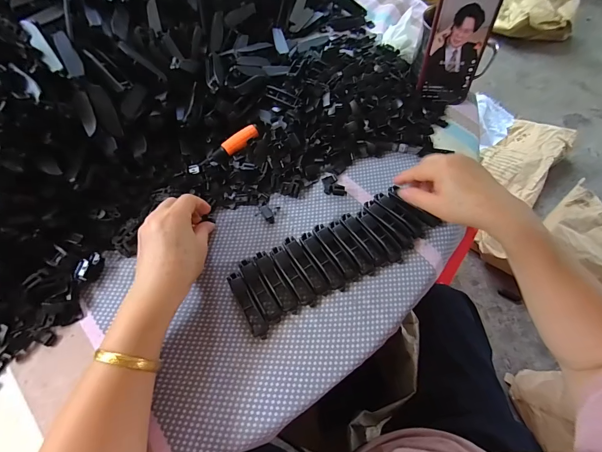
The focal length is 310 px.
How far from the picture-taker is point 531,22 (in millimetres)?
1728

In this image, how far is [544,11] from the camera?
1.674 m

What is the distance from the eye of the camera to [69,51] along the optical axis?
39.0 centimetres

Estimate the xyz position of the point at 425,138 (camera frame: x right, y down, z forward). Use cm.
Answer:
(18.2, -12.7, 43.7)

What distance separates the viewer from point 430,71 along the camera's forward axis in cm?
44.1

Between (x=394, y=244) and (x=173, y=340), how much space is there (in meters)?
0.256

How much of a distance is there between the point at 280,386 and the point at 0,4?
54.5cm

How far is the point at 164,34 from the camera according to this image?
1.465 ft

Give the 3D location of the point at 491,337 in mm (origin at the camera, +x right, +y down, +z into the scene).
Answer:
(672, 391, 1057)

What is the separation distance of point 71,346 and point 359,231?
32.5 centimetres

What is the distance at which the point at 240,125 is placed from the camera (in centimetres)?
44.7

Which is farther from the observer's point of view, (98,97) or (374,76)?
(374,76)

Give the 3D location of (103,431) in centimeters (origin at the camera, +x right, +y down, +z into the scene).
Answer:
(-14.6, 15.3, 25.1)

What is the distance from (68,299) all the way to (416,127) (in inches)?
18.49

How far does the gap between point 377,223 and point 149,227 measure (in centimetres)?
24.3

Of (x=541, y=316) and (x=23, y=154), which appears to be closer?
(x=541, y=316)

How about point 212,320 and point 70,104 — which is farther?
point 70,104

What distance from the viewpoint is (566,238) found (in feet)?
3.348

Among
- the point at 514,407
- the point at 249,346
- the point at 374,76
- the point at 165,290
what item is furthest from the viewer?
the point at 514,407

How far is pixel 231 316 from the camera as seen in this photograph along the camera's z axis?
34.5 cm

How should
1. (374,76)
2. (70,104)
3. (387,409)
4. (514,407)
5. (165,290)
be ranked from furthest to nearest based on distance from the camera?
(514,407)
(387,409)
(374,76)
(70,104)
(165,290)

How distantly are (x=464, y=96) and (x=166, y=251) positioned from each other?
46.8 cm

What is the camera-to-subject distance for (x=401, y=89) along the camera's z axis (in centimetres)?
43.4
